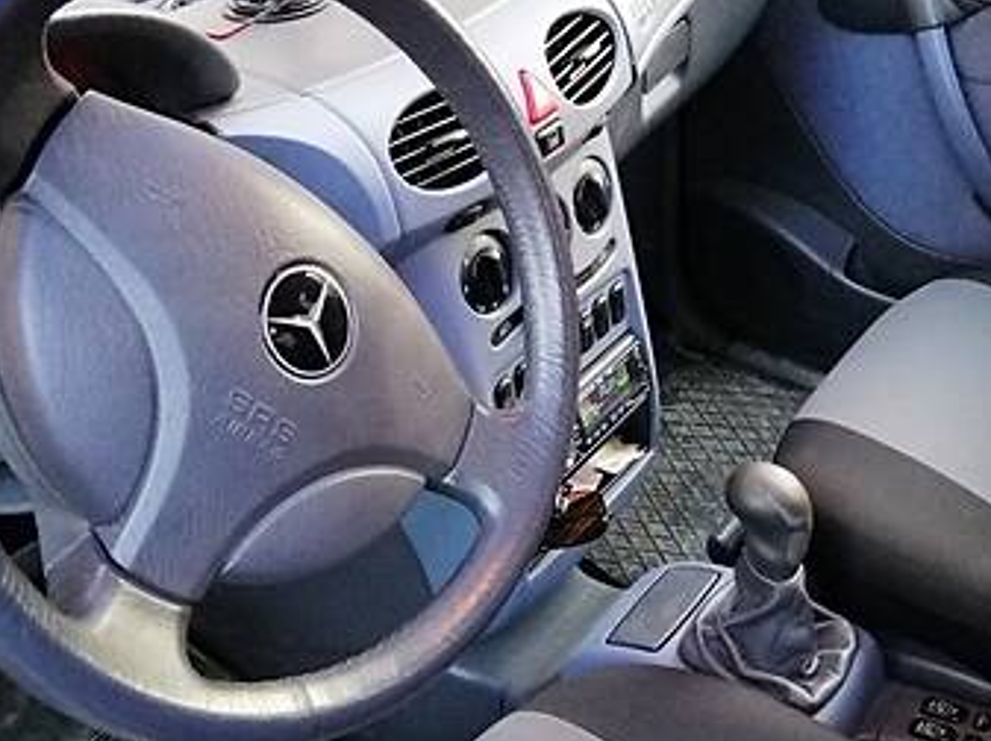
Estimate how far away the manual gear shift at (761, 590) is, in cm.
92.7
